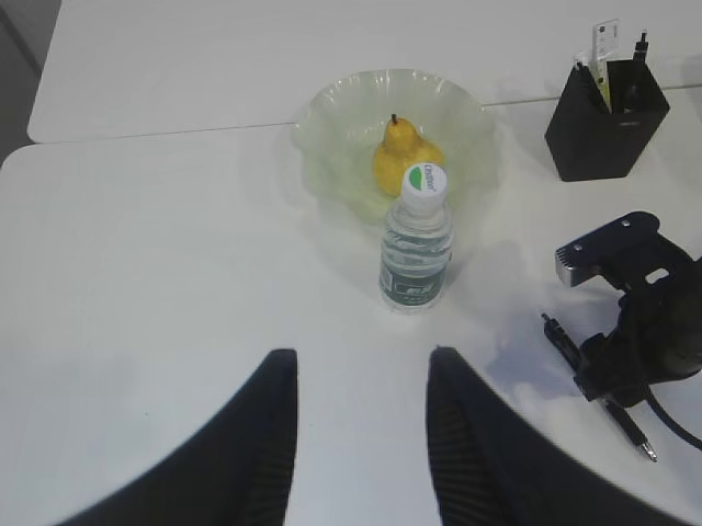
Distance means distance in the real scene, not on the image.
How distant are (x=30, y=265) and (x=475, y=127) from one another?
0.486 m

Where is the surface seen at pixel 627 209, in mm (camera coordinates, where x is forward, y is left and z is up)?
(576, -292, 38)

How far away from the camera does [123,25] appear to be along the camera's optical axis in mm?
759

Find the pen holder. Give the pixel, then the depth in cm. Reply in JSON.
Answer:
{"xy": [603, 144], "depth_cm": 54.5}

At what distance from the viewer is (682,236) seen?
0.557 metres

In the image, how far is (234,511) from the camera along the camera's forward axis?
2.49 inches

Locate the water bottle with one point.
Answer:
[417, 247]

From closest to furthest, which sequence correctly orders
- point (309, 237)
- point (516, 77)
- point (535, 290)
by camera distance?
point (535, 290) < point (309, 237) < point (516, 77)

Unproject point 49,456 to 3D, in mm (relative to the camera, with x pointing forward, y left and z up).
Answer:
(454, 252, -176)

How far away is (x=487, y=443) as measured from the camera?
81mm

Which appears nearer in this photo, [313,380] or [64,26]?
[313,380]

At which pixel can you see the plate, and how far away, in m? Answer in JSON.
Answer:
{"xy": [330, 122], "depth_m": 0.609}

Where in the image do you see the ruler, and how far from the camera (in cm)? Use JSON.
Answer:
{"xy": [602, 49], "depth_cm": 54.5}

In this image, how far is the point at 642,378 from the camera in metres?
0.363

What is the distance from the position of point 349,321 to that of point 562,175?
0.290 m

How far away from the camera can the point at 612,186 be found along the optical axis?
1.944 ft

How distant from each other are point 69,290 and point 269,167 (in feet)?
0.793

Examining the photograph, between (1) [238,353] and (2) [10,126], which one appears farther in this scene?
(2) [10,126]

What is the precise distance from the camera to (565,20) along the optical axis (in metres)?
0.748

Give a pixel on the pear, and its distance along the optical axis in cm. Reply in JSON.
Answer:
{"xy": [400, 153], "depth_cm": 53.7}

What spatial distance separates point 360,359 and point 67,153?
42.4 centimetres

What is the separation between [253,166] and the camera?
61.9 centimetres
